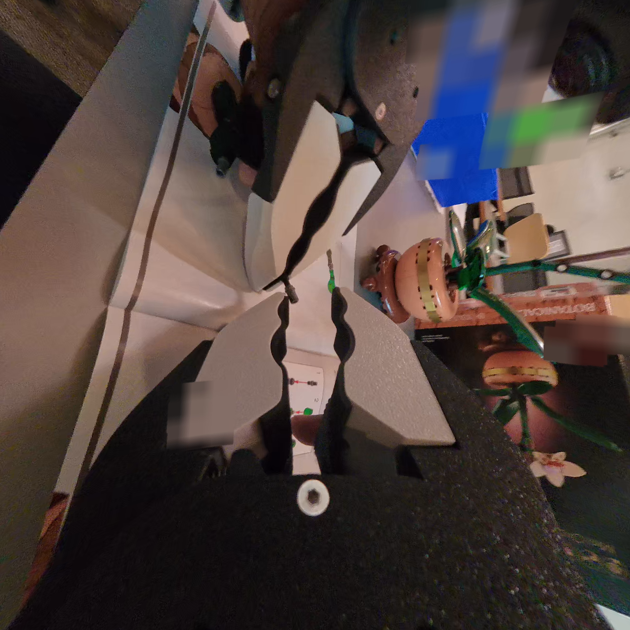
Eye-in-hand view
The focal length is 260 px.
Pixel (132, 250) and pixel (355, 209): distance?
1) 11cm
2) 4cm
3) 7cm
4) 19cm
1)
the depth at the dark picture box at pixel (511, 375)?
1) 15cm
2) 57cm
3) 110cm
4) 29cm
4)
Which is the more faraway one, pixel (601, 410) or pixel (313, 427)?
1) pixel (313, 427)
2) pixel (601, 410)
2)
How far off is pixel (132, 250) from whoever took this picture?
1) 8cm
2) 11cm
3) 16cm
2)
How far from pixel (611, 179) is the dark picture box at pixel (511, 375)?
1) 263cm
2) 544cm
2)
